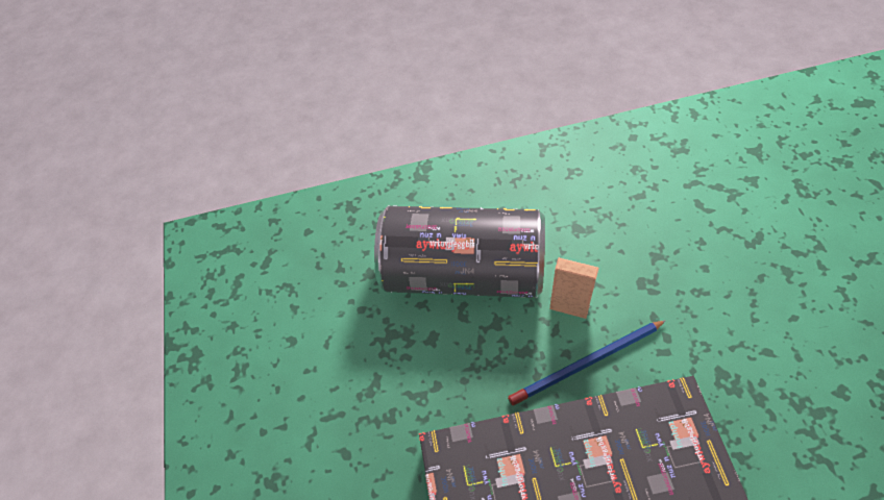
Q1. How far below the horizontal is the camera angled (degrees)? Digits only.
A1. 57

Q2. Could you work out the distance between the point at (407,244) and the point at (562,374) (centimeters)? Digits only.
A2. 14

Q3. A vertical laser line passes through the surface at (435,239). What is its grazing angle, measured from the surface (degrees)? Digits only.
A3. 72

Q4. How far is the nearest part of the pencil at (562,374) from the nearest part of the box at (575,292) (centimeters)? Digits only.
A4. 3

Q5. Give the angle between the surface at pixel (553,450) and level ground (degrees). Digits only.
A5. 0

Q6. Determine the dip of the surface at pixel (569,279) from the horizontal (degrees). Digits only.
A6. 90

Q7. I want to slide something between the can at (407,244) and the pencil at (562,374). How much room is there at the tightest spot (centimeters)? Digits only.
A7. 5

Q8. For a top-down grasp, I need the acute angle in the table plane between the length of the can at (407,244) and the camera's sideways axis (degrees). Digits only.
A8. 5

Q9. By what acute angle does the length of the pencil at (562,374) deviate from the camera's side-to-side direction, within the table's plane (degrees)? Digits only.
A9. 26

